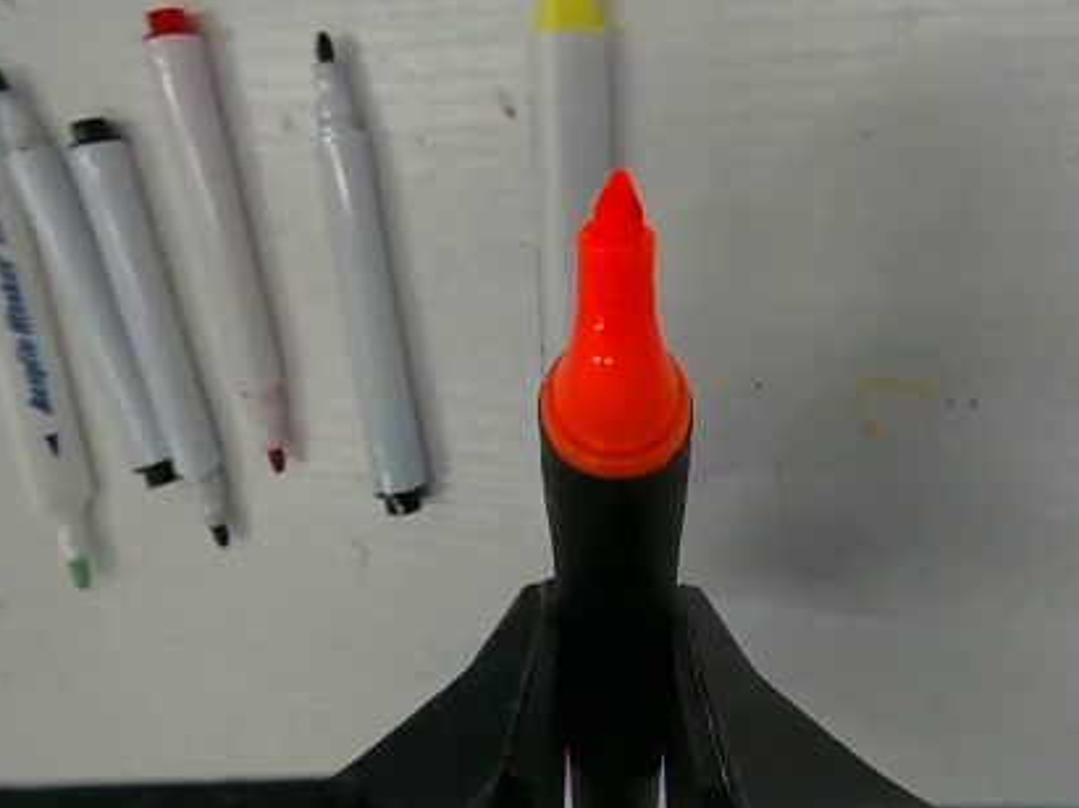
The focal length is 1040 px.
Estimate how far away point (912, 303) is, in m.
0.166
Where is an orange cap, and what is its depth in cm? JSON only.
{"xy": [613, 397], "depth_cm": 9.2}
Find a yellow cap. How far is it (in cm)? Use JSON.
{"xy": [565, 6], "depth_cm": 16.1}
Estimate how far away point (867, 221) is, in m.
0.165
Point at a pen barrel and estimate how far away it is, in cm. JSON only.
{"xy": [618, 528], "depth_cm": 10.2}
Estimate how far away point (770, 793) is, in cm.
7.7
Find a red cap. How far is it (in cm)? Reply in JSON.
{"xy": [169, 19], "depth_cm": 18.4}
